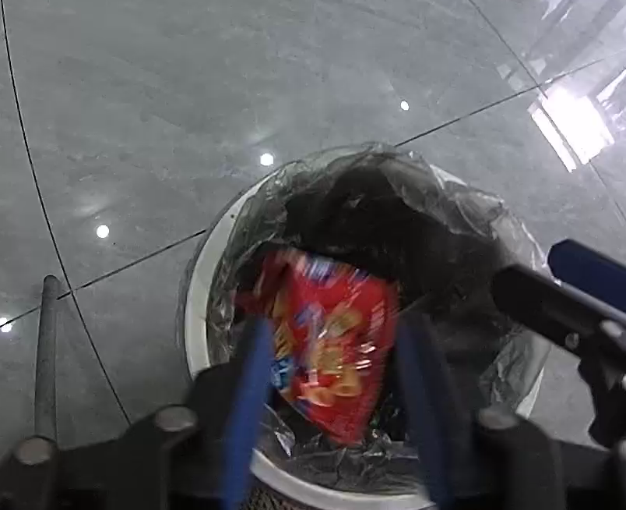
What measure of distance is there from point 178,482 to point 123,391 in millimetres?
485

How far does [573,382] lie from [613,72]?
2.169ft

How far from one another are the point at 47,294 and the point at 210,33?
43.8 centimetres

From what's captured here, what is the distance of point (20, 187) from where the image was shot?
0.537m

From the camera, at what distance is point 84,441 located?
47.5 cm

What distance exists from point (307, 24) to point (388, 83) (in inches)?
6.30

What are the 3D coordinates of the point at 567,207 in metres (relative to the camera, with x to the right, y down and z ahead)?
(0.404, -0.069, 0.682)

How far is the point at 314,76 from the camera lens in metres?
0.660

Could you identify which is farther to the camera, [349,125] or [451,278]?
[349,125]

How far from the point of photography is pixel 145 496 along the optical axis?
64 millimetres

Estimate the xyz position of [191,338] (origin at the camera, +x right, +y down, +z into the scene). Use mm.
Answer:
(-73, 51, 278)

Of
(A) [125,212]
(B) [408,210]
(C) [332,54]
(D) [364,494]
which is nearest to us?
(D) [364,494]

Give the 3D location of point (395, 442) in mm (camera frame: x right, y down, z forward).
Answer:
(51, 121, 288)

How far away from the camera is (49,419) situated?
0.319 metres

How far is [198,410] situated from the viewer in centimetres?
8.8

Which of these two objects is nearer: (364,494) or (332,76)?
(364,494)

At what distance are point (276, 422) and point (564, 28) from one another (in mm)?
957

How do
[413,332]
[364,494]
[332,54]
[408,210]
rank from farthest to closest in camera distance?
1. [332,54]
2. [408,210]
3. [364,494]
4. [413,332]

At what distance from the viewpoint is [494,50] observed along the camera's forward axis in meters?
0.750

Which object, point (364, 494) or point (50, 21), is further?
point (50, 21)

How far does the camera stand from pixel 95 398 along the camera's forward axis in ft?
1.612

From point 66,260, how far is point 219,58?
0.353 m

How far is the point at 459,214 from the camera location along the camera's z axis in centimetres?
30.3
